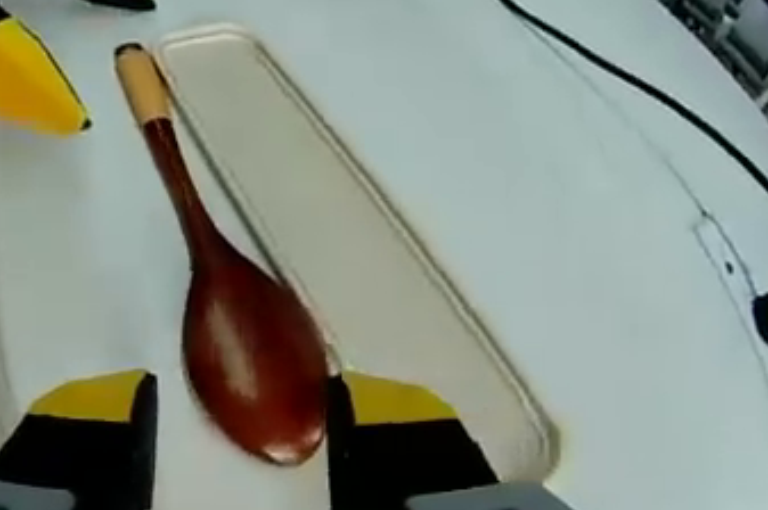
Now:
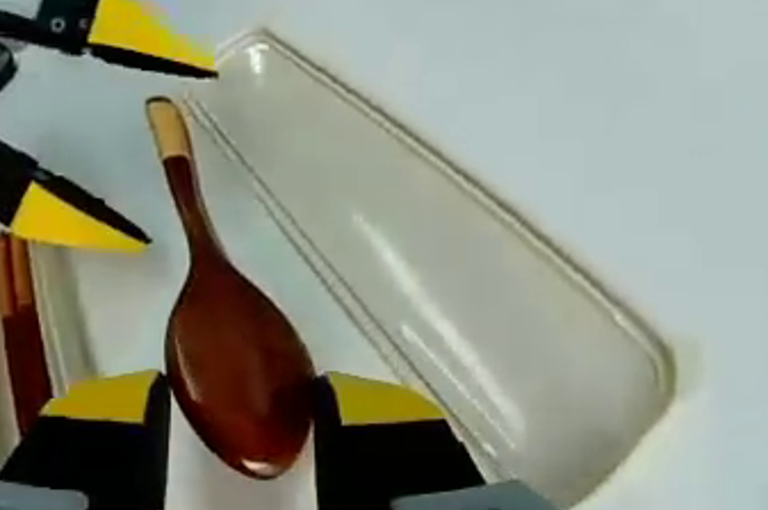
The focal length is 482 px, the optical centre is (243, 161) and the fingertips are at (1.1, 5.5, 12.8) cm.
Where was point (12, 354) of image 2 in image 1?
out of view
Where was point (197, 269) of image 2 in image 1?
[206, 256]
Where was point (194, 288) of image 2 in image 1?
[209, 275]
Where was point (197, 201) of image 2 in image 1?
[188, 179]
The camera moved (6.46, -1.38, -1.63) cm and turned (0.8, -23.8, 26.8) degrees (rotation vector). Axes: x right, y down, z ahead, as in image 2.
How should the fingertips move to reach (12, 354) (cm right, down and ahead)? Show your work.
Same point in image 1: out of view, so can't triangulate
Depth by eye: about 17.9 cm
Right of the camera: about -10.0 cm
Down from the camera: about 8.3 cm
From the fingertips = (right, down, depth) - fingertips = (-10.0, 8.3, 17.9) - (1.1, 5.5, 12.8) = (-11.1, 2.8, 5.1) cm
Between the fingers? no
